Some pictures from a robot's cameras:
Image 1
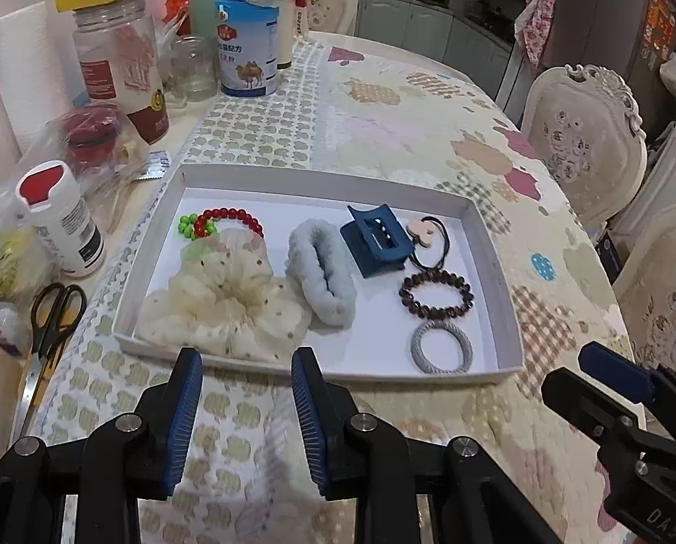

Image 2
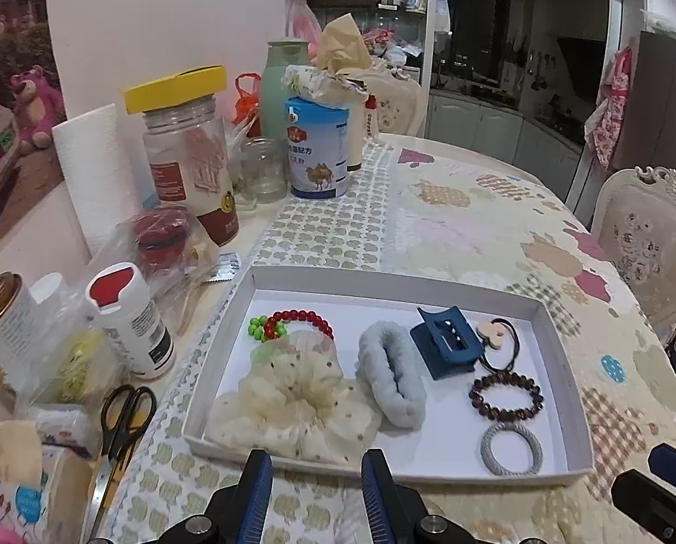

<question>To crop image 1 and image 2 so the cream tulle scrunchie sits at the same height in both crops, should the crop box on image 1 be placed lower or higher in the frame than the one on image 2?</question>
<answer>Higher.</answer>
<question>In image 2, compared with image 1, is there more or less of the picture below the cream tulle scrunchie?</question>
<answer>Less.</answer>
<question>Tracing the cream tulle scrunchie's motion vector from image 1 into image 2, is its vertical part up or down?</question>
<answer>Down.</answer>
